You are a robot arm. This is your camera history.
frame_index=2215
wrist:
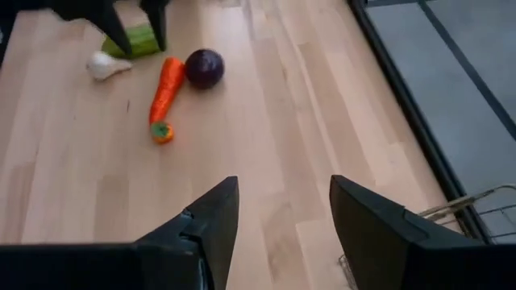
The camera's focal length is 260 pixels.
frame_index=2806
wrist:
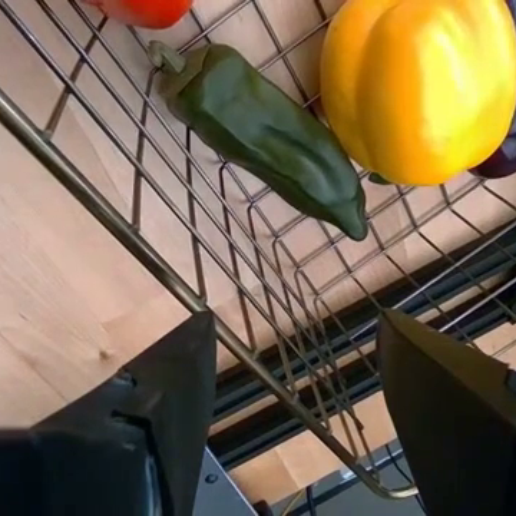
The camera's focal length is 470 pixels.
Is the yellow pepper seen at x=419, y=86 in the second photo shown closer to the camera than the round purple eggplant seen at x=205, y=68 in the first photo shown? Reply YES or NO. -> YES
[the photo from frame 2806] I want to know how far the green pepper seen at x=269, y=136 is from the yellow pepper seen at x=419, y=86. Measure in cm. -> 6.2 cm
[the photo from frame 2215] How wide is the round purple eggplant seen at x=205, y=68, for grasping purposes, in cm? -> 6.8 cm
